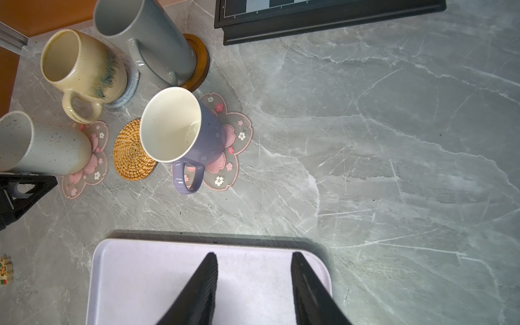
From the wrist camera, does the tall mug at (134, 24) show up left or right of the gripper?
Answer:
Left
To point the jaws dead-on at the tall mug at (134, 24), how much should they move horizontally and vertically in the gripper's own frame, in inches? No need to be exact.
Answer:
Left 6 in, up 5 in
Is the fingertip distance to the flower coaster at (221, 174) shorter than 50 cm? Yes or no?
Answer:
Yes
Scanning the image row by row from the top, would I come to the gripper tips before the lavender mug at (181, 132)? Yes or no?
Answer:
No
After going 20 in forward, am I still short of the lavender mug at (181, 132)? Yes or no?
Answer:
No
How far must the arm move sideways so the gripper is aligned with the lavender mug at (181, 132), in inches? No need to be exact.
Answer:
Left 5 in
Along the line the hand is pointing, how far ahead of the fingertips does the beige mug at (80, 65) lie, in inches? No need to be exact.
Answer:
About 9 in
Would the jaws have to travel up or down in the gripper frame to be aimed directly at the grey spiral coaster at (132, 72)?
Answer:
Up
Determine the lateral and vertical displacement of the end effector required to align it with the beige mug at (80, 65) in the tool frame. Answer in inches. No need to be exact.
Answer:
Left 10 in, up 3 in
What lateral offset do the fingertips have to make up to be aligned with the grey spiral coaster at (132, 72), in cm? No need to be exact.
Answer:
Left 25 cm
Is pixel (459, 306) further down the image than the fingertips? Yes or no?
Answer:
Yes
